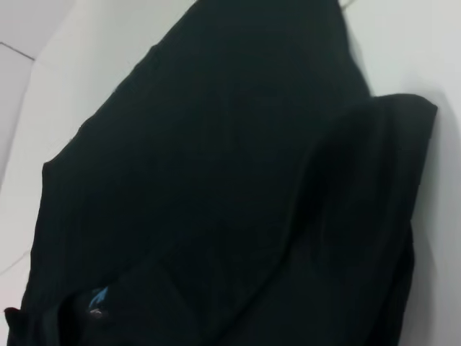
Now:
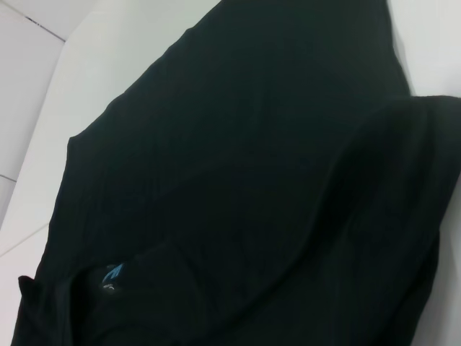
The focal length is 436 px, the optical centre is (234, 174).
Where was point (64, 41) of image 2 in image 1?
[33, 60]
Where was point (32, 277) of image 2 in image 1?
[18, 307]
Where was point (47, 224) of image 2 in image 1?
[29, 252]
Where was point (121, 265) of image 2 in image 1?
[106, 288]
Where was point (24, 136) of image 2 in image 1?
out of view
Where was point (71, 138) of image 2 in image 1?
[45, 163]
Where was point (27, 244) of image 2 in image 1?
[11, 273]
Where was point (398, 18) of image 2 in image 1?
[353, 20]
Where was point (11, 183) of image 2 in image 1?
out of view
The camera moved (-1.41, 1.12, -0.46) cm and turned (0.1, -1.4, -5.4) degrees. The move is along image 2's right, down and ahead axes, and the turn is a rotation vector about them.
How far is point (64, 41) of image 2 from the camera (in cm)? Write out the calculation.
In image 1: (33, 60)
Lens distortion: small
With the camera's turn undone = (33, 60) rotated by (-0.1, 1.4, 5.4) degrees = (57, 44)
Disparity in x = 57 - 64 = -7 px, too small to triangulate
Estimated depth ~ 104.7 cm
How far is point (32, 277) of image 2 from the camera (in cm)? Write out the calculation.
In image 1: (18, 307)
Lens distortion: small
With the camera's turn undone = (18, 307) rotated by (-0.1, 1.4, 5.4) degrees = (20, 286)
Disparity in x = 20 - 32 = -12 px
Pixels from centre = 20 - 234 = -214 px
Depth = (focal length * move right - pixels from centre * move ahead) / disparity = (436 * (-1.41) - (-214) * (-0.46)) / (-12) = (-614.76 - 98.44) / (-12) = -713.2 / (-12) = 59.4 cm
